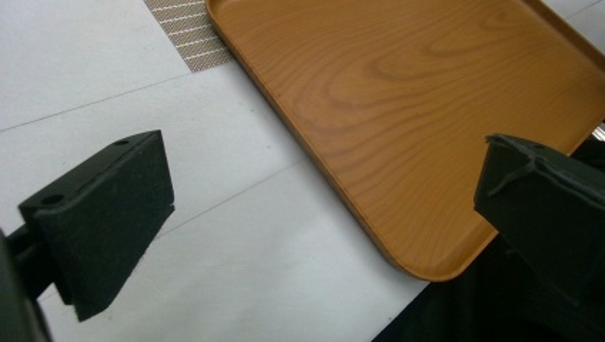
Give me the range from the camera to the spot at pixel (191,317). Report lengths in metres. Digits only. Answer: 0.149
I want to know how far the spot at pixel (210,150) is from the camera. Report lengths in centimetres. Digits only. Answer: 19.0
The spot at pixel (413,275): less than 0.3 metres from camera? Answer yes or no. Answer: Yes.
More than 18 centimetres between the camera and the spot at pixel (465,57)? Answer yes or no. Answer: Yes.
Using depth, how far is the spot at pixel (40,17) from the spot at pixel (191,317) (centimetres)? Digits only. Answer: 21.1
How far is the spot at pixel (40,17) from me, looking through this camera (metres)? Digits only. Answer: 0.199
